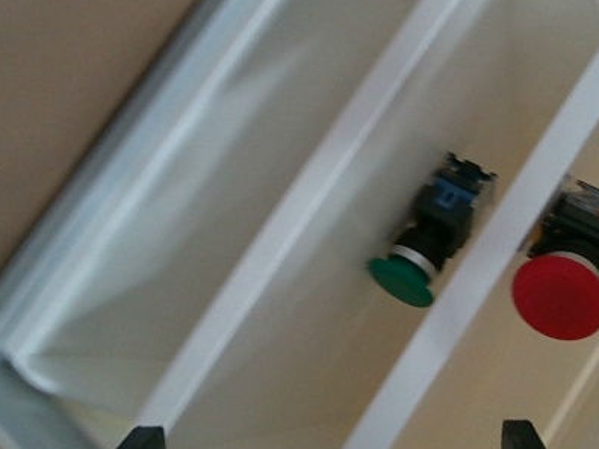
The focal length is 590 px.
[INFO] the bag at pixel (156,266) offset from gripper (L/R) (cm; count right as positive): no bag in this image
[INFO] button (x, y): (561,297)
